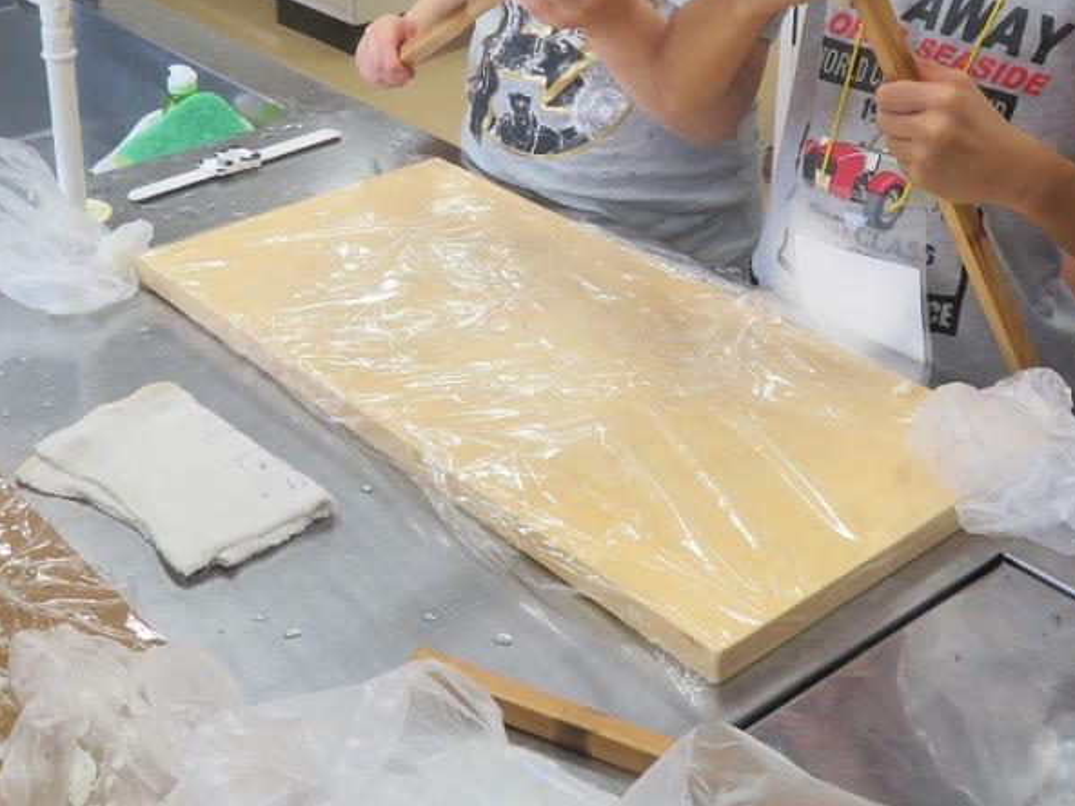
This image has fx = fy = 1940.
Question: Please report the distance between the lens and the white cloth located at (177, 480). Use cm. No need to be exact.
Answer: 93

Question: Can you estimate how far the yellow lanyard located at (990, 11) is from the crumpled plastic bag located at (11, 216) (cm)? No need to be exact.
Answer: 58

